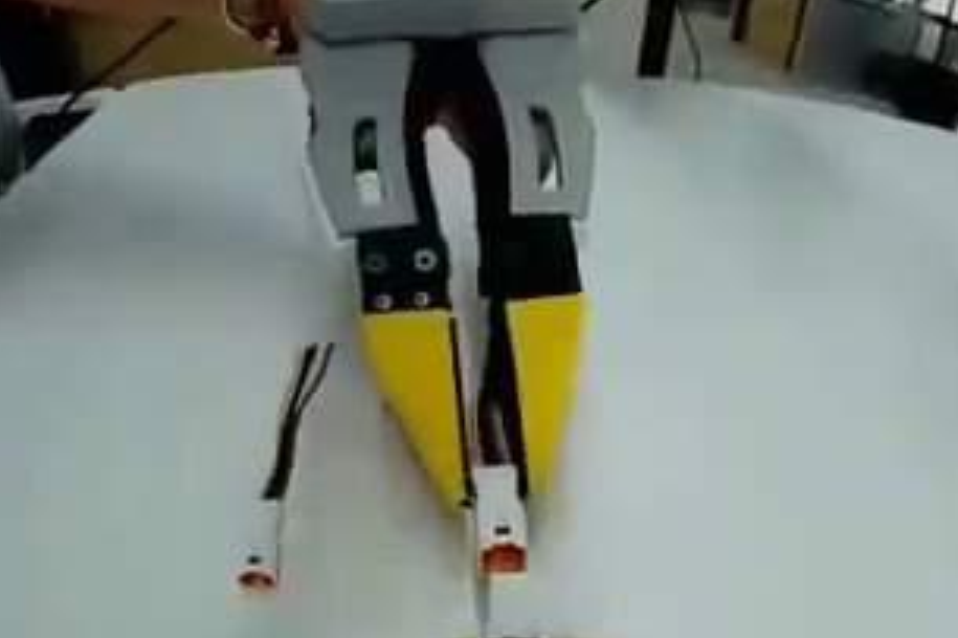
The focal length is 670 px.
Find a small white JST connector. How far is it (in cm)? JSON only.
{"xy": [494, 485], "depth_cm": 16.7}
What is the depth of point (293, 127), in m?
0.43
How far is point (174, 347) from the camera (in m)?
0.23
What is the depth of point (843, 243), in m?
0.36
